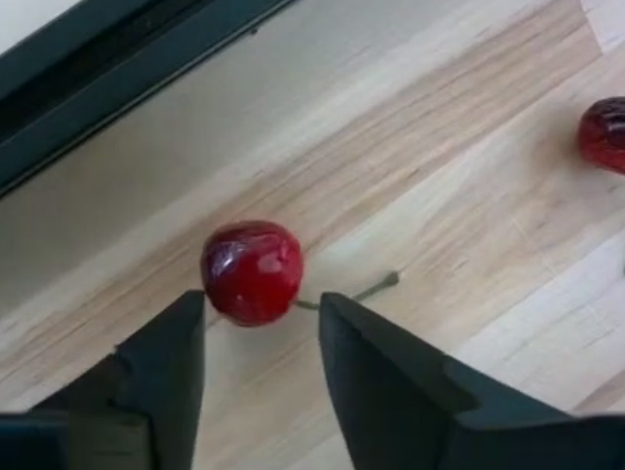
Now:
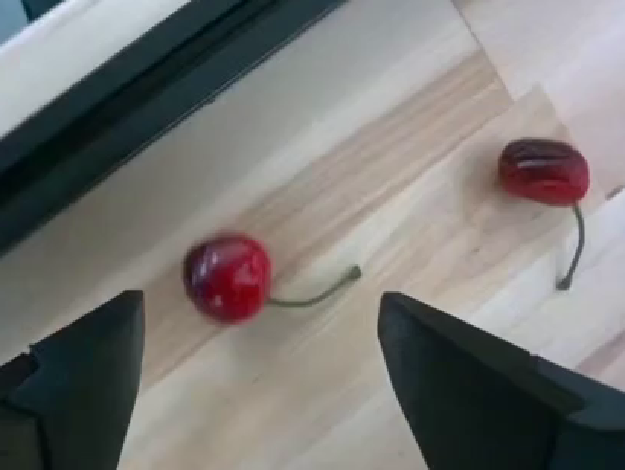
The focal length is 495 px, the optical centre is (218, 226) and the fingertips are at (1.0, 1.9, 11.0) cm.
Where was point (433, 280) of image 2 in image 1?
[490, 255]
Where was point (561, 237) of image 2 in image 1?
out of view
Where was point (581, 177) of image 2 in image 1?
out of view
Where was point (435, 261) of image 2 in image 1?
[493, 235]
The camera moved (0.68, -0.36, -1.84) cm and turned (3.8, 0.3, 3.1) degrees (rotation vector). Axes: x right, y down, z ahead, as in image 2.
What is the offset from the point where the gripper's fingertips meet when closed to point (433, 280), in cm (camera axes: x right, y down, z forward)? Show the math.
Match in image 1: (490, 255)
Lens distortion: small
Corrected for the turn = (490, 255) rotated by (-3.8, -0.3, -3.1) degrees = (490, 273)
Shift in x = 490 − 433 = 57 px
Pixels from centre = 490 − 218 = 272 px
Depth = (focal length × move right − pixels from centre × move ahead) ÷ shift = (495 × 0.68 − 272 × (-1.84)) ÷ 57 = (336.6 − (-500.48)) ÷ 57 = 837.08 ÷ 57 = 14.7 cm
Right of the camera = (x − centre x) × depth ÷ focal length = (433 − 218) × 14.7 ÷ 495 = 6.4 cm
Down from the camera = (y − centre y) × depth ÷ focal length = (280 − 226) × 14.7 ÷ 495 = 1.6 cm
From the fingertips = (right, down, depth) − fingertips = (6.4, 1.6, 14.7) − (1.0, 1.9, 11.0) = (5.4, -0.3, 3.7) cm
If I closed now, would that point be between the fingertips? no
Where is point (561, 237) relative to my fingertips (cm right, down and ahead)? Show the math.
Match in image 1: out of view, so can't triangulate
Depth by eye ≈ 15.2 cm
Right of the camera ≈ 10.7 cm
Down from the camera ≈ 0.3 cm
From the fingertips = (right, down, depth) − fingertips = (10.7, 0.3, 15.2) − (1.0, 1.9, 11.0) = (9.7, -1.6, 4.2) cm
If I closed now, would that point be between the fingertips? no
